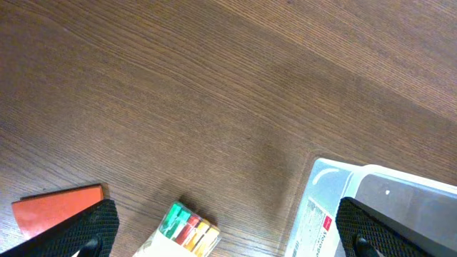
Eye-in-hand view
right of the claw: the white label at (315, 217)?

Yes.

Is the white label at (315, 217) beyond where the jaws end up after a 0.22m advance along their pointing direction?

No.

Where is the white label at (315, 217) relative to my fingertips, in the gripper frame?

0.093m right / 0.121m down / 0.109m forward.

